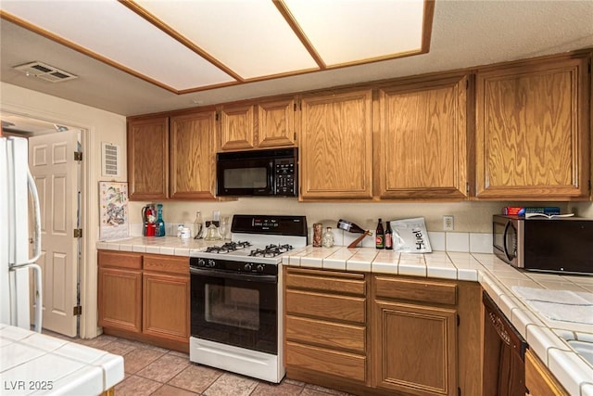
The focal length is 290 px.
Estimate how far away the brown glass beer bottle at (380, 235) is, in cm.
232.2
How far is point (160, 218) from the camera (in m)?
3.163
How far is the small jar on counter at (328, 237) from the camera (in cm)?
244.7
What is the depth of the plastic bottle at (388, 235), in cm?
229.1
